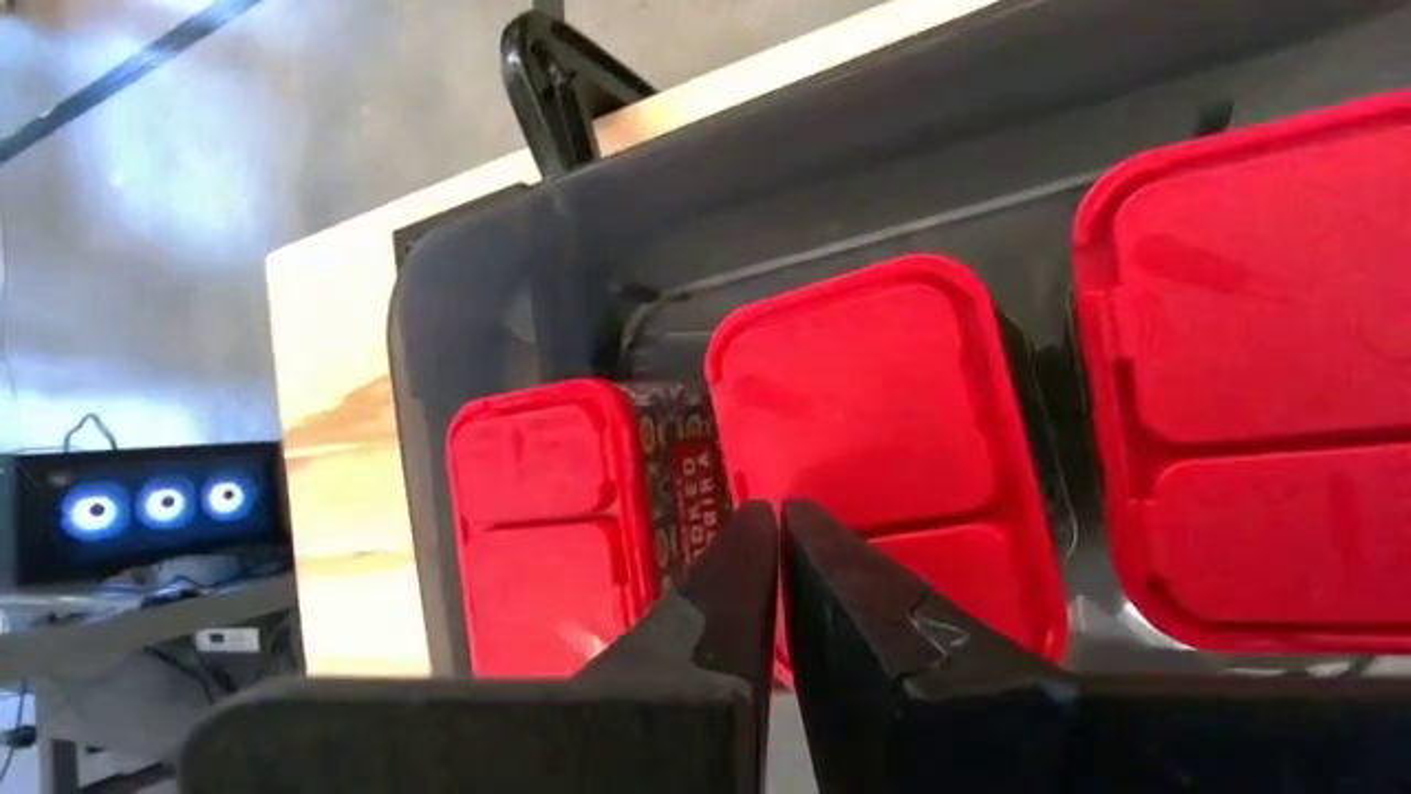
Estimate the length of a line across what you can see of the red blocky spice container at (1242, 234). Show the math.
Physical size ≈ 6.3 cm
Edge pixels: (1243, 131), (1243, 649)
Size in pixels = 649 - 131 = 518 px
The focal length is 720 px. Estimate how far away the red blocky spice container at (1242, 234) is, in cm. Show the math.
Depth = focal length * physical size / size in pixels = 720 * 6.3 / 518 = 8.8 cm
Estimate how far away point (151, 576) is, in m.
1.463
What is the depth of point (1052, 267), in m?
0.167
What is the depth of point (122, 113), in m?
2.085
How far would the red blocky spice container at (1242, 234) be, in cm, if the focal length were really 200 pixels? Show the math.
Depth = focal length * physical size / size in pixels = 200 * 6.3 / 518 = 2.4 cm
